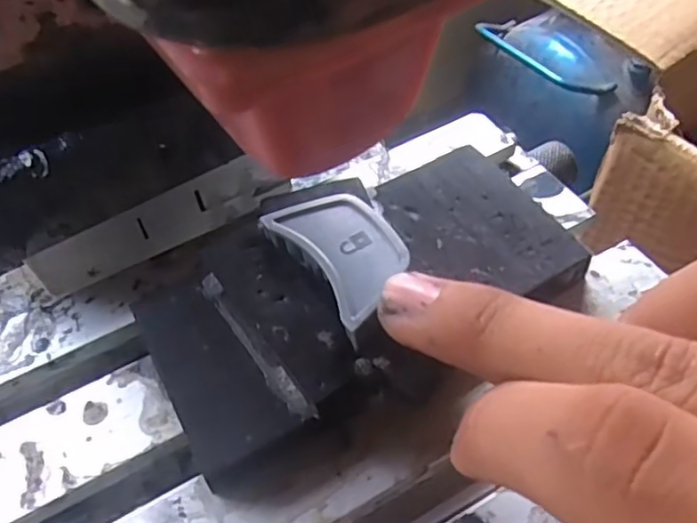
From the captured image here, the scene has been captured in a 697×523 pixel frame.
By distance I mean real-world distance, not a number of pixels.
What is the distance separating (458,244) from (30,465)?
0.114 metres

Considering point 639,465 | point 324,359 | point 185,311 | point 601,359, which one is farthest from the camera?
point 185,311

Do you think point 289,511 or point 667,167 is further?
point 667,167

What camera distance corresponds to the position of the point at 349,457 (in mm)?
137

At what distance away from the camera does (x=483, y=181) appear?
171 millimetres

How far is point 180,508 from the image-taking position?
132 millimetres

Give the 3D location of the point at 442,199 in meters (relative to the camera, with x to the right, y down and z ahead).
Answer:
(0.025, -0.017, 0.168)

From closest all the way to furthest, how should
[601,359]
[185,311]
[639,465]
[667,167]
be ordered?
1. [639,465]
2. [601,359]
3. [185,311]
4. [667,167]

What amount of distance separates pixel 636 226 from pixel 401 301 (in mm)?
226

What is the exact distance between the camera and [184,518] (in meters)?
0.131

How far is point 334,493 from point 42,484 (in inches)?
2.57

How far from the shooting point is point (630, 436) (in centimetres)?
7.7

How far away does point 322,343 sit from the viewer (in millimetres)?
131

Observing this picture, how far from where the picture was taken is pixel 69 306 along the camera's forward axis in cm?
16.7

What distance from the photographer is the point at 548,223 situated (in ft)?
0.527

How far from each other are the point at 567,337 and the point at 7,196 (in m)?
0.134

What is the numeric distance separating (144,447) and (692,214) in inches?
9.77

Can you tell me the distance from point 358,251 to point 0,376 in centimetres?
9.6

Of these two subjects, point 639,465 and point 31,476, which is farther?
point 31,476

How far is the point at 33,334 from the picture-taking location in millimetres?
161

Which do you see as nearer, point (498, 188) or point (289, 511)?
point (289, 511)

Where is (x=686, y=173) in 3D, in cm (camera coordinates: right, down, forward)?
(14.7, -3.8, 27.2)

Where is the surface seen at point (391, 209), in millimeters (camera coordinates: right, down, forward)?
(12, -14, 167)
